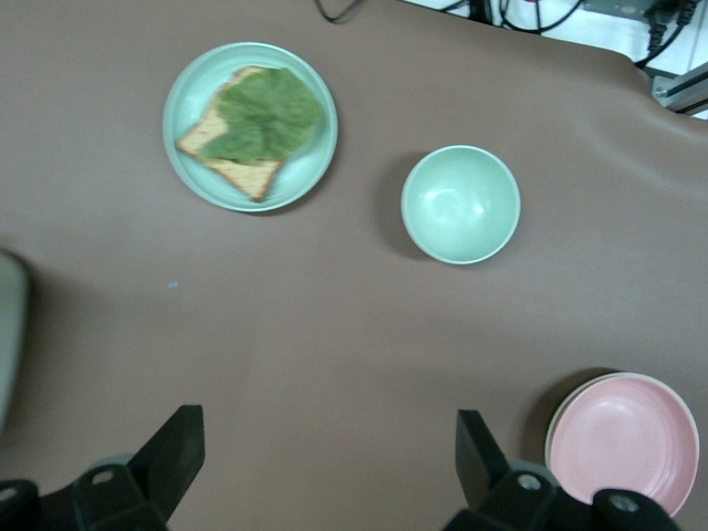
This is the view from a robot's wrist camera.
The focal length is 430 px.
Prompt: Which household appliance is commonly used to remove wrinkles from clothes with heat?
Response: An iron is commonly used to remove wrinkles from clothes.

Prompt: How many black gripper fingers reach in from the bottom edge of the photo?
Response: There are two black gripper fingers.

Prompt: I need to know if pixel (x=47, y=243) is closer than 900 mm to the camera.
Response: Yep

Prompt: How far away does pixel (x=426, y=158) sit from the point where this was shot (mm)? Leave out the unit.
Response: 486

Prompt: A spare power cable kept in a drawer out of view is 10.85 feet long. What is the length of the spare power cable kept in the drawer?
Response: 10.85 feet

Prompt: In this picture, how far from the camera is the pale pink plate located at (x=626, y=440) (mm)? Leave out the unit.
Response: 541

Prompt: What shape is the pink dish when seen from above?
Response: Round

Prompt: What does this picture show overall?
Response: A robot gripper's view looks down on a brown surface with a mint plate holding bread topped with a green leaf, an empty mint bowl, and a pink plate.

